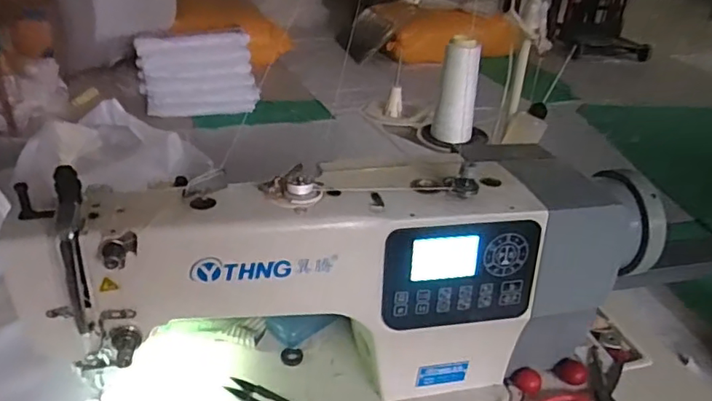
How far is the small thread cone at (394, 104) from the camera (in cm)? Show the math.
Opposite edges: (397, 86), (392, 118)
Actual size ≈ 5.9 cm
Size in the image = √((397 - 392)² + (118 - 86)²) = 32 px
Focal length ≈ 570 px
Distance from the camera = focal length × actual size / size in the image = 570 × 5.9 / 32 = 105.1 cm
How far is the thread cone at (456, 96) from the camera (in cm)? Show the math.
Opposite edges: (469, 37), (449, 144)
Actual size ≈ 17.6 cm
Size in the image = √((469 - 449)² + (144 - 37)²) = 109 px
Distance from the camera = focal length × actual size / size in the image = 570 × 17.6 / 109 = 92.0 cm
